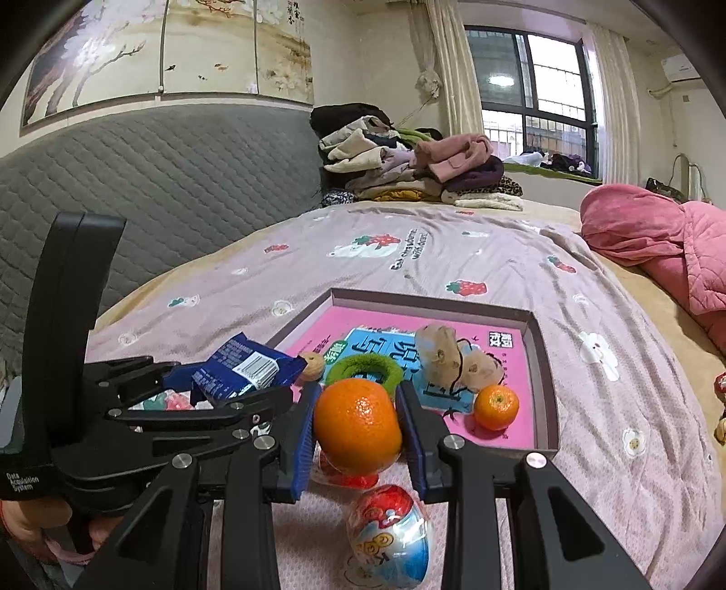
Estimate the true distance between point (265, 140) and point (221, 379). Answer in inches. Around 47.1 inches, point to point.
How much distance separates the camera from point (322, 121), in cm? It's roughly 125.3 centimetres from the lens.
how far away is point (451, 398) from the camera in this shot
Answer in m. I'd estimate 0.254 metres.
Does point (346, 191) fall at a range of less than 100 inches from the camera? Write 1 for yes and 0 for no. 1
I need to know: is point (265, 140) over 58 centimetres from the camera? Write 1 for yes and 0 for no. 1
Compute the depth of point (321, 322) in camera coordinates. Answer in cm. It's about 40.0 centimetres away.
